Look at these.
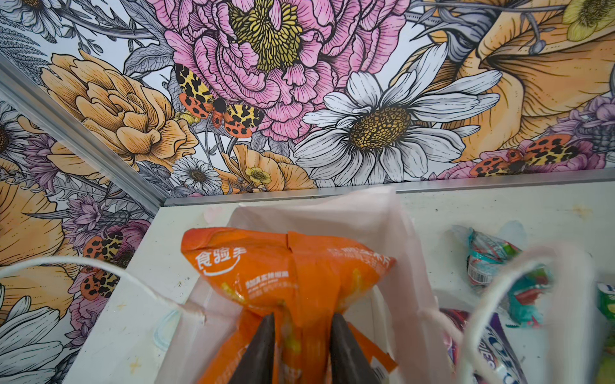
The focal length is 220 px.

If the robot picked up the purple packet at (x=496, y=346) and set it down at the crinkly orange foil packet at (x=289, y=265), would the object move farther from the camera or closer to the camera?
closer
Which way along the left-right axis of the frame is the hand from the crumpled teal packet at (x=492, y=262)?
left
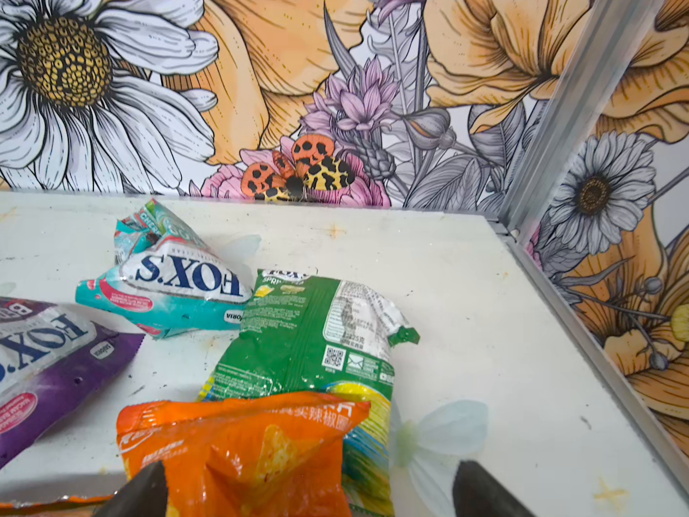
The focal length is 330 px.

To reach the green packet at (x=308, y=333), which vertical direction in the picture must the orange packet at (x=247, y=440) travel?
up
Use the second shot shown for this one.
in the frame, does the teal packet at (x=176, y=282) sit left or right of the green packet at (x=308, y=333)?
left
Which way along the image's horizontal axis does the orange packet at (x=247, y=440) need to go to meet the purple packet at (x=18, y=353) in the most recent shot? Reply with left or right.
left
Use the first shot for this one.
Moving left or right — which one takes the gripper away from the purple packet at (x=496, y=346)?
left
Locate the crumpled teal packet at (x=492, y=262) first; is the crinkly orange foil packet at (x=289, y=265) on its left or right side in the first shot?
left
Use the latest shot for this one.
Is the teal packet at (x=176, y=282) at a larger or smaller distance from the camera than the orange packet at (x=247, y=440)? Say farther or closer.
farther
